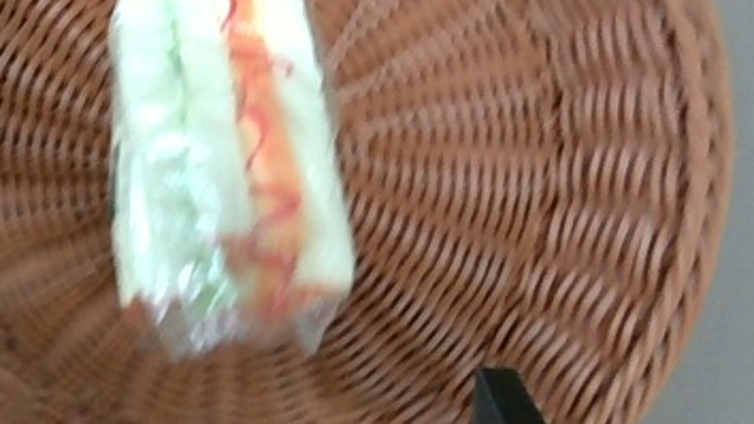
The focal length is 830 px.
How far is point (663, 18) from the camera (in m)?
0.245
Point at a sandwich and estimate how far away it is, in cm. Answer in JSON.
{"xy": [224, 126], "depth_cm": 19.0}
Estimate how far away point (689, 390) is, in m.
0.310
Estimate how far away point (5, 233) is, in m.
0.285
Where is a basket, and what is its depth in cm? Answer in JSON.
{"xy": [569, 20], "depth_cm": 27.2}
